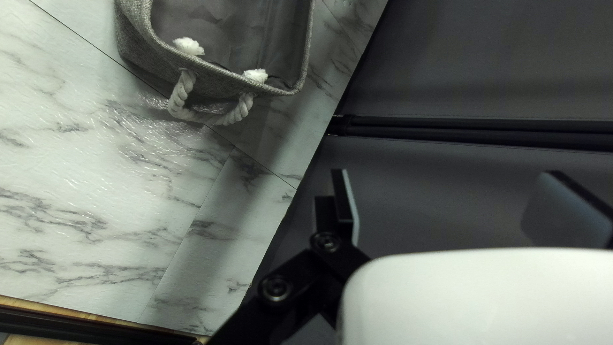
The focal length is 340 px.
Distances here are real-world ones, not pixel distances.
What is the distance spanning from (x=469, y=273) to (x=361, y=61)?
2.278ft

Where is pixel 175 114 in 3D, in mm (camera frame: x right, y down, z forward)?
(-152, -75, 422)

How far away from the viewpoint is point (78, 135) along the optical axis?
37.8cm

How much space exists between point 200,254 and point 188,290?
2.19 inches

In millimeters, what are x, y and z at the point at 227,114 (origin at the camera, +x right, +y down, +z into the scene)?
(-89, -77, 434)

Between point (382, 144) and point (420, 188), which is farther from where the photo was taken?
point (382, 144)

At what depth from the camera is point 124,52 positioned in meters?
0.384

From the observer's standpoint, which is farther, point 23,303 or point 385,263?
point 23,303

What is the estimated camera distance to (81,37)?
369 mm

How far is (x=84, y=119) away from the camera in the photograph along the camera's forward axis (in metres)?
0.381

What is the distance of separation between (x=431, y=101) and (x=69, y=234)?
55.6 cm

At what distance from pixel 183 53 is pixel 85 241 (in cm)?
25.2

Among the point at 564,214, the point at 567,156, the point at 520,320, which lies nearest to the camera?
the point at 520,320

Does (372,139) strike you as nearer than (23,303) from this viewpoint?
No

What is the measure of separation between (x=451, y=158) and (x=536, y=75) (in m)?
0.163

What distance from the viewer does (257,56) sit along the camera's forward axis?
0.504m

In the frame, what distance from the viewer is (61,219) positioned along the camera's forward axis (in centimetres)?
37.8

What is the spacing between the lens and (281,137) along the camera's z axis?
1.877 feet

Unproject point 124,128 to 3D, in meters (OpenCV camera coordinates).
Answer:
(-0.209, -0.056, 0.409)

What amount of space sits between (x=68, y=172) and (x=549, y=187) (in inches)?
16.98

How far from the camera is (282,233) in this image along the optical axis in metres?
0.602

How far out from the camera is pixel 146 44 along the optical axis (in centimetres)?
37.2

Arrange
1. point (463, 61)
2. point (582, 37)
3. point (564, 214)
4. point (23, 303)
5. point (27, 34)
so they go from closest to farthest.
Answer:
point (564, 214) → point (27, 34) → point (23, 303) → point (582, 37) → point (463, 61)
